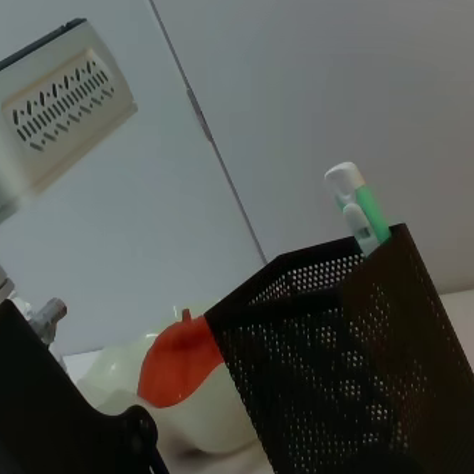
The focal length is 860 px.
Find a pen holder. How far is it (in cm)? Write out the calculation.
Pixel: (345, 365)
Edge pixels: (253, 424), (456, 334)
Apparent size = sqrt((456 - 253)**2 + (424 - 334)**2) = 222 px
Real size ~ 9.8 cm
Depth = focal length * real size / apparent size = 860 * 9.8 / 222 = 38.0 cm
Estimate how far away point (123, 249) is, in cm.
85.0
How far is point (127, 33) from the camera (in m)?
0.765
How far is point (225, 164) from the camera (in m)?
0.737
